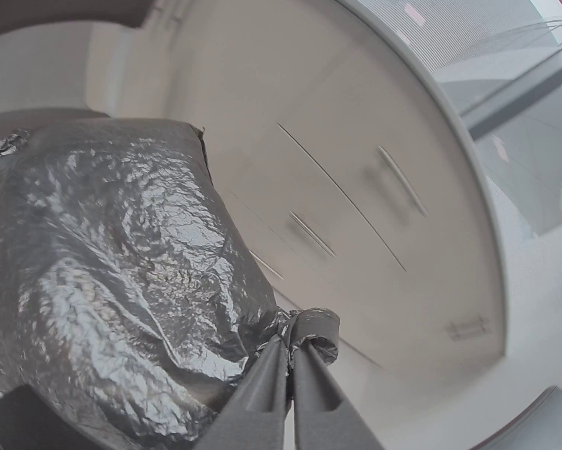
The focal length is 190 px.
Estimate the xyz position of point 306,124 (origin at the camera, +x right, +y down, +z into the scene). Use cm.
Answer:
(4.4, -17.6, 31.5)

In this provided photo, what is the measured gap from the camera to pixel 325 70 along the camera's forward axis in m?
0.248

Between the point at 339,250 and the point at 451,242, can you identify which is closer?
the point at 451,242

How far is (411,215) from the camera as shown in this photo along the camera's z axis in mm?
326

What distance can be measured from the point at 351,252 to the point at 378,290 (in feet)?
0.530

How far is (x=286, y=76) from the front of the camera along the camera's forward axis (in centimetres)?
27.6

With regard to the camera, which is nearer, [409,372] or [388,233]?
[388,233]

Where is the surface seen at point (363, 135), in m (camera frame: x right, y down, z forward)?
(0.134, -0.149, 0.285)

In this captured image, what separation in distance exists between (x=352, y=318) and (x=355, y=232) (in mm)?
408

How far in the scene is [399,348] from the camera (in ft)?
2.119

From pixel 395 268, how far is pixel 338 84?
16.13 inches

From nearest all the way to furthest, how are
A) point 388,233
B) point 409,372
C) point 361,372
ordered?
point 388,233
point 409,372
point 361,372

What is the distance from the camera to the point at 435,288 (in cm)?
39.5

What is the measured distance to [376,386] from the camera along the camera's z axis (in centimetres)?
80.9

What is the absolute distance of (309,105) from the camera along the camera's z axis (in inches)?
11.53

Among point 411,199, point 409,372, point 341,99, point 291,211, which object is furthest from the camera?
point 409,372

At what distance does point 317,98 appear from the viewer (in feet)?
0.917

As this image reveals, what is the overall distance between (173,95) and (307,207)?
418 millimetres

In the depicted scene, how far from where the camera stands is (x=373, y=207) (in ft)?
1.159

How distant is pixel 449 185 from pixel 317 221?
0.278m

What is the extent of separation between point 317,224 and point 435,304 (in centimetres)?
42.6

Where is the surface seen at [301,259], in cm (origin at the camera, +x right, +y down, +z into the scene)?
(5.7, 9.9, 54.1)

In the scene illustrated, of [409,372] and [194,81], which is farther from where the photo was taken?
[409,372]
